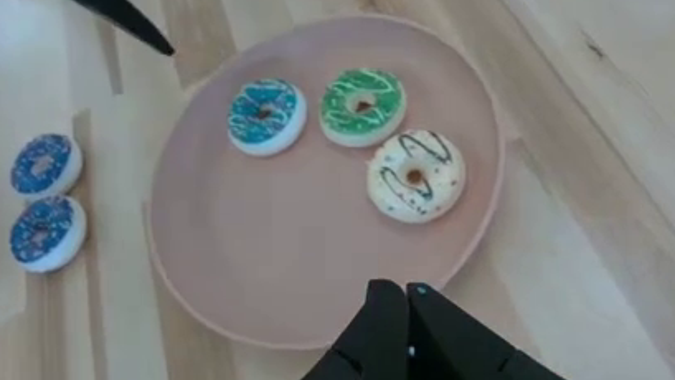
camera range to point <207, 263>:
29 cm
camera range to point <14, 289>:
34 cm
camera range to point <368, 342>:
8 cm
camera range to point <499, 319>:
24 cm
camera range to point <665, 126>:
26 cm
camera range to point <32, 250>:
33 cm
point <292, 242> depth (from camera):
29 cm
